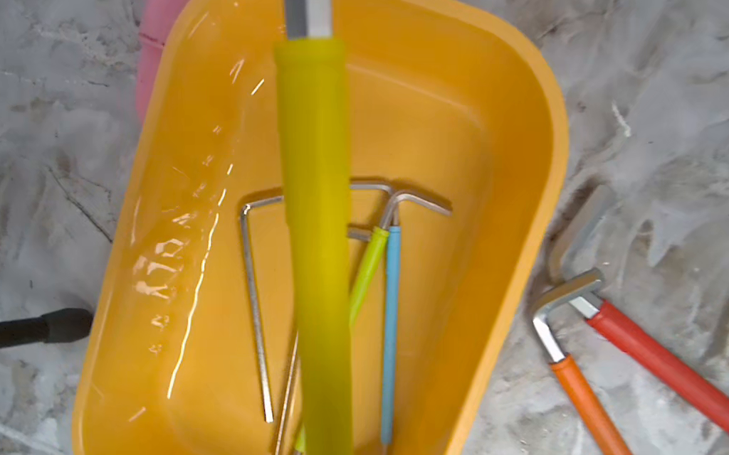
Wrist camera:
Given point column 53, row 424 and point column 591, row 228, return the one farther from the camera.
point column 53, row 424
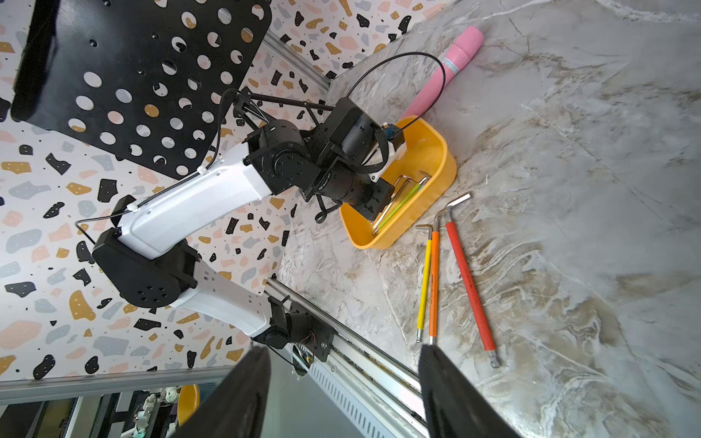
Given point column 57, row 177 and point column 488, row 38, return the one farther from the camera.
point column 57, row 177
